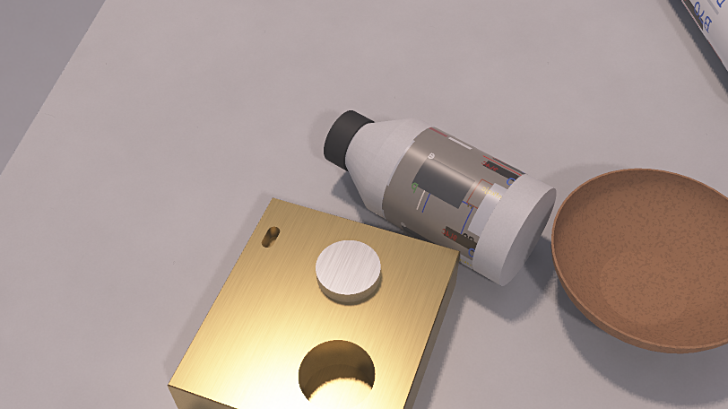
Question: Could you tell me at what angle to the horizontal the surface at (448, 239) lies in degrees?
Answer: 81

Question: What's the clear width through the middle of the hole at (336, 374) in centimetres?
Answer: 3.3

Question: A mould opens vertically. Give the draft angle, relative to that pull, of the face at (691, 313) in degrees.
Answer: 59

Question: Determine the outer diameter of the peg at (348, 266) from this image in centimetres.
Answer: 3.0

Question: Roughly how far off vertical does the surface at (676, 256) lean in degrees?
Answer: 59

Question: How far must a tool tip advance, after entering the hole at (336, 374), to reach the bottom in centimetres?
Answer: 2.3

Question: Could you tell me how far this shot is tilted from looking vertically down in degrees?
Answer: 38

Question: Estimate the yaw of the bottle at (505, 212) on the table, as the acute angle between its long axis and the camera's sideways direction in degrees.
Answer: 37

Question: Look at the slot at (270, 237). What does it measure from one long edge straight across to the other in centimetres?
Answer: 0.6

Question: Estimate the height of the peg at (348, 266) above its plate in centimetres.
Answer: 0.6

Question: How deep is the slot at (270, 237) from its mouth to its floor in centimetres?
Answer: 0.8

